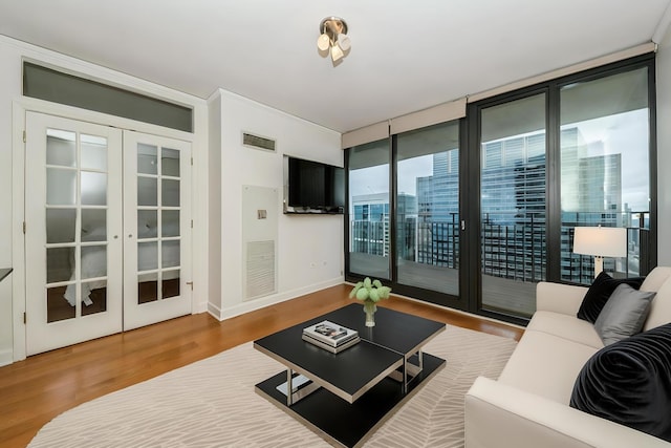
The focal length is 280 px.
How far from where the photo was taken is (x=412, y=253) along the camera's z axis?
13.1 ft

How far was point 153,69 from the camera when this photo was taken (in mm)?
2668

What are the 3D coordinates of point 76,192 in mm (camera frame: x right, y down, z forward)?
(-2371, -287, 2529)

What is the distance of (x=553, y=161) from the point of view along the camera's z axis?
9.05 ft

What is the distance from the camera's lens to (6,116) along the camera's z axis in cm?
220

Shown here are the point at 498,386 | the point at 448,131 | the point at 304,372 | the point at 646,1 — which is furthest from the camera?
the point at 448,131

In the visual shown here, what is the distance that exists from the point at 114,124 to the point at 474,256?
13.4 ft

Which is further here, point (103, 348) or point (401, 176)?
point (401, 176)

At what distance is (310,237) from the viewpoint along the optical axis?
4.20 m

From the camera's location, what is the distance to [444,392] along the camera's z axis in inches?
71.8

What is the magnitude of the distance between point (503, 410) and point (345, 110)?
354 centimetres

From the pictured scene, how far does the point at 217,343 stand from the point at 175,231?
1.38 meters

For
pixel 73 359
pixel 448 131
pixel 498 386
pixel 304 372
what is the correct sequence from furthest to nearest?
pixel 448 131 > pixel 73 359 > pixel 304 372 > pixel 498 386

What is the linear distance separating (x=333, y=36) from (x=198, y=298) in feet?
10.1

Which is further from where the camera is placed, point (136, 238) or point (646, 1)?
point (136, 238)

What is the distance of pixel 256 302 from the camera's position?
347 cm

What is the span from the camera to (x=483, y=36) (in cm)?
218

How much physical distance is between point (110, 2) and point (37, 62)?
114cm

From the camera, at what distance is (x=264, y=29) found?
2.12m

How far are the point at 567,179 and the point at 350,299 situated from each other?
2.75 metres

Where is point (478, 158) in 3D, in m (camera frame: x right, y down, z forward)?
(1.67, -0.76, 3.22)

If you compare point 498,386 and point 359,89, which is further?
point 359,89

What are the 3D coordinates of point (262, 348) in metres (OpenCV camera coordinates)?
(-0.43, 0.74, 1.65)
